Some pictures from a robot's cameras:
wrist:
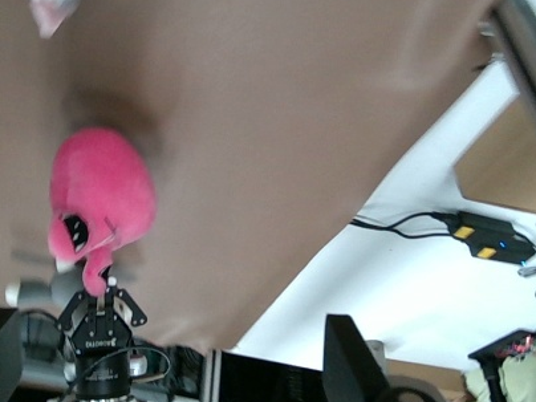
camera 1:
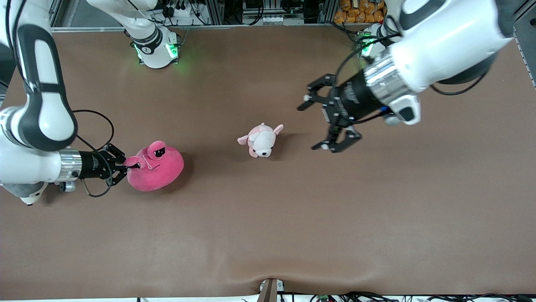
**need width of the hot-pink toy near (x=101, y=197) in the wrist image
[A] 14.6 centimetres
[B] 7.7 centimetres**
A

